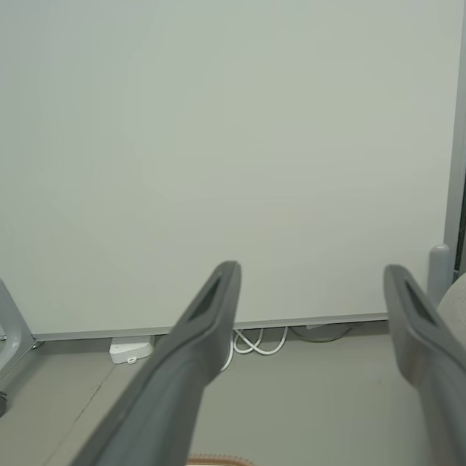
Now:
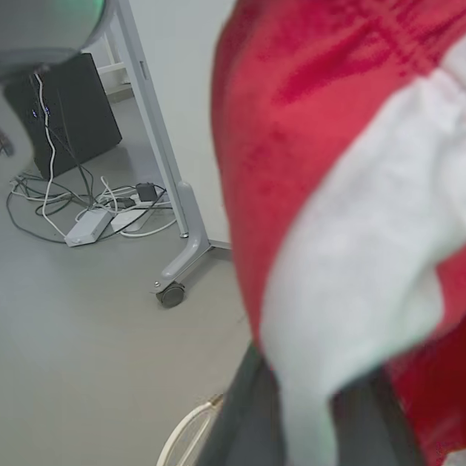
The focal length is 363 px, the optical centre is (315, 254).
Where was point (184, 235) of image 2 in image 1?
[4, 337]
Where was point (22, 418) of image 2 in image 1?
out of view
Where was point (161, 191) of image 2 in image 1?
out of view
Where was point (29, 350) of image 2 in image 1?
out of view
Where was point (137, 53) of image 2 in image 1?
out of view
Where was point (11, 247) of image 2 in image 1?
out of view
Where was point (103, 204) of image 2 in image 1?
out of view
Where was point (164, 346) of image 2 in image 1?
out of view
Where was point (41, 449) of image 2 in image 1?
out of view
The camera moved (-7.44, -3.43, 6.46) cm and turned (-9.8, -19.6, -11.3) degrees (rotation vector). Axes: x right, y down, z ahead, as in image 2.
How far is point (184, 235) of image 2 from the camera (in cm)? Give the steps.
In image 1: (4, 337)
Lens distortion: too large to triangulate
Estimated depth ≈ 111.5 cm
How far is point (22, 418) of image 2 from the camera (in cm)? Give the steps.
In image 1: out of view, so can't triangulate
Estimated depth ≈ 64.5 cm
